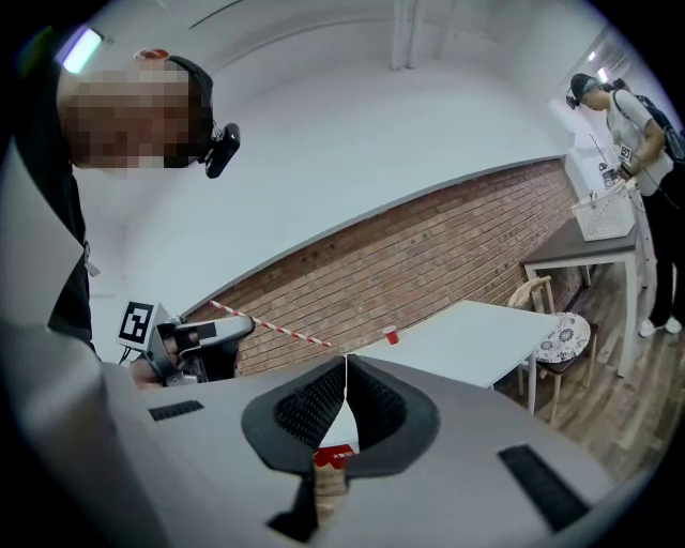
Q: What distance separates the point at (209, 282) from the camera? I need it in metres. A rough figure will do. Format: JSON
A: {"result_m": 0.93}
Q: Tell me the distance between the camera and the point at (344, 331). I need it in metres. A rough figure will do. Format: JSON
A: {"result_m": 0.97}
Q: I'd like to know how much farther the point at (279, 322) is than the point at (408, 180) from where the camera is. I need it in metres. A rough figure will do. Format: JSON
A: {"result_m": 0.18}
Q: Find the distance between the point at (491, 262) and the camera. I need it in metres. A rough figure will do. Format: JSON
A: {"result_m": 0.90}
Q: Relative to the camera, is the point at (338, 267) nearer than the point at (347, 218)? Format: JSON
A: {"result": false}
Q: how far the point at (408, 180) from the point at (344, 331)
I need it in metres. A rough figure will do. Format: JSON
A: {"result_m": 0.99}
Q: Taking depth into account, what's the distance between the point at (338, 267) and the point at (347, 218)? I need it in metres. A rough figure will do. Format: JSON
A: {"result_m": 0.30}
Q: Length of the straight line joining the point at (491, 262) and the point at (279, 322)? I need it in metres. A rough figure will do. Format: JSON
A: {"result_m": 1.52}
